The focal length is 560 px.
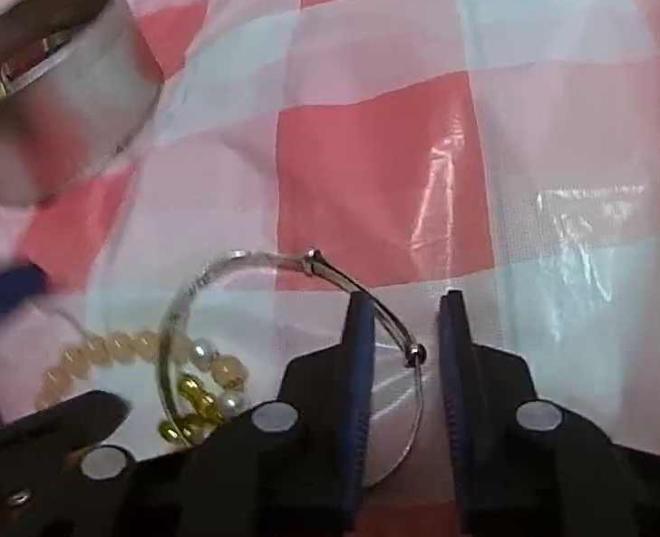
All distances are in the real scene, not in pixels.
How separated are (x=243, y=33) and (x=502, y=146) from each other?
0.114 meters

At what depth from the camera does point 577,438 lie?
0.074 metres

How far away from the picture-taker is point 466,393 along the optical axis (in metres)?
0.089

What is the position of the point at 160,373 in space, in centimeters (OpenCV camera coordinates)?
(-4.3, 2.7, 13.7)

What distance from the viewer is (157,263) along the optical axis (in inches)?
5.89

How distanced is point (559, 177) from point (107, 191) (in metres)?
0.142

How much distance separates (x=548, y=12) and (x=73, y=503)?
167 millimetres

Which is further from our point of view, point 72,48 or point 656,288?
point 72,48

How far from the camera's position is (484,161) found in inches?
5.14

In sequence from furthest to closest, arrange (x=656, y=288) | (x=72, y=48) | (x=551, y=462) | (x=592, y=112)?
(x=72, y=48) → (x=592, y=112) → (x=656, y=288) → (x=551, y=462)

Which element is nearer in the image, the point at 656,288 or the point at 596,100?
the point at 656,288

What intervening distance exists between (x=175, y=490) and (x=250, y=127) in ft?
0.370

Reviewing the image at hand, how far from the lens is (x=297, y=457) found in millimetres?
81

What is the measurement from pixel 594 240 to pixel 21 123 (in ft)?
0.602

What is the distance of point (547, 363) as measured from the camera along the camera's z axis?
108 mm

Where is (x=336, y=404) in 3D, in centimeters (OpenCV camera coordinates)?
(0.1, 2.2, 9.0)

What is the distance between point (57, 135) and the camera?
7.18 inches

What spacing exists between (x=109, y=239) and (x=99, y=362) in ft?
0.125

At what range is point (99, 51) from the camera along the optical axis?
0.585 ft

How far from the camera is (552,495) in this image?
2.66 inches

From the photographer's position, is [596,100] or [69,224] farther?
[69,224]

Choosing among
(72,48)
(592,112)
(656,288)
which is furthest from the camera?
(72,48)

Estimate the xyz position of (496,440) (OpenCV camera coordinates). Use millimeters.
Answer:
(24, 27, 79)
